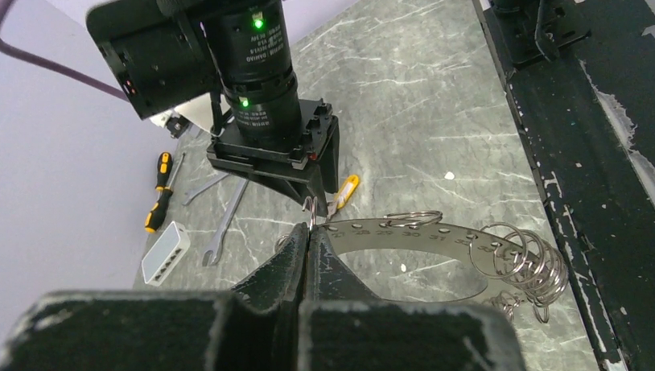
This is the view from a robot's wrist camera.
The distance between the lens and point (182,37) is 0.209m.
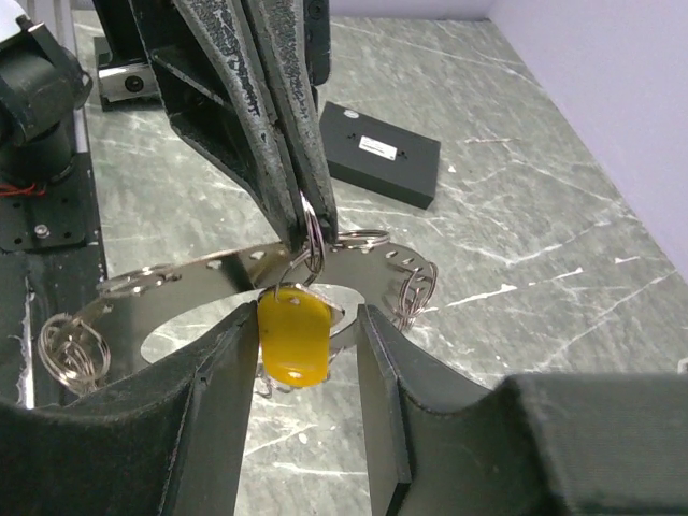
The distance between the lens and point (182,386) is 0.080m.
